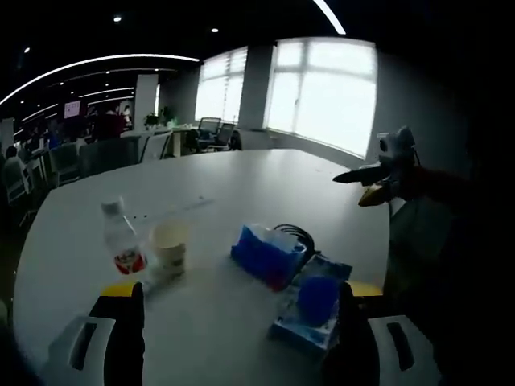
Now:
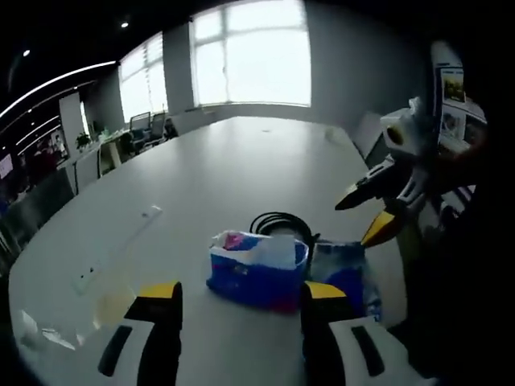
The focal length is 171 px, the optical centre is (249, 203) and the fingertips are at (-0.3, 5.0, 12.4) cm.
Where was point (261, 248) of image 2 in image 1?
[275, 234]
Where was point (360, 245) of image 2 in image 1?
[346, 267]
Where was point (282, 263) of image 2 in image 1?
[284, 248]
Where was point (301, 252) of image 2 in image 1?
[299, 249]
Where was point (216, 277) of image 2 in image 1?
[239, 245]
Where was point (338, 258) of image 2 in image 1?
[326, 270]
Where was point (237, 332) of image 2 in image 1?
[236, 286]
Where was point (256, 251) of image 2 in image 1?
[271, 234]
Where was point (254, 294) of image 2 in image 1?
[258, 264]
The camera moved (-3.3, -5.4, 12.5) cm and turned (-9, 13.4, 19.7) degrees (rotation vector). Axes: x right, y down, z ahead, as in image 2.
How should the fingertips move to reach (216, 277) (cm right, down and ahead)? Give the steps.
Same point in image 1: (239, 245)
Lens distortion: too large to triangulate
Depth: about 22.5 cm
Right of the camera: about -4.6 cm
Down from the camera: about 10.4 cm
Offset = (right, down, depth) - fingertips = (-4.6, 10.4, 22.5) - (-0.3, 5.0, 12.4) = (-4.3, 5.4, 10.1) cm
Would the fingertips close on that exact spot? no
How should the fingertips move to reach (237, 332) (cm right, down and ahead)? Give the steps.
Same point in image 1: (236, 286)
Lens distortion: too large to triangulate
Depth: about 18.3 cm
Right of the camera: about -1.6 cm
Down from the camera: about 17.4 cm
Offset = (right, down, depth) - fingertips = (-1.6, 17.4, 18.3) - (-0.3, 5.0, 12.4) = (-1.3, 12.4, 5.9) cm
Would the fingertips close on that exact spot? no
